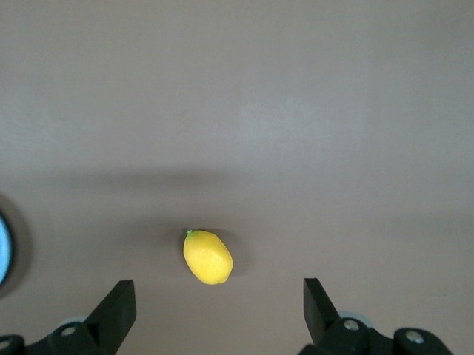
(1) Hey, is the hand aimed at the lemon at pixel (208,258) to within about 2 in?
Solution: no
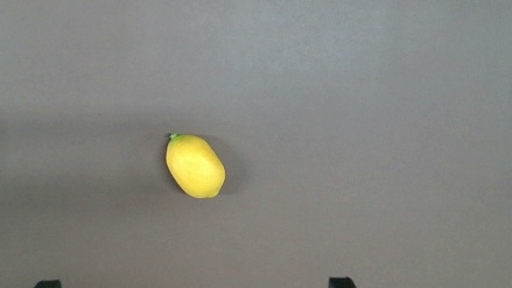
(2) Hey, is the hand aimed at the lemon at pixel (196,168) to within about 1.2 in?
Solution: no
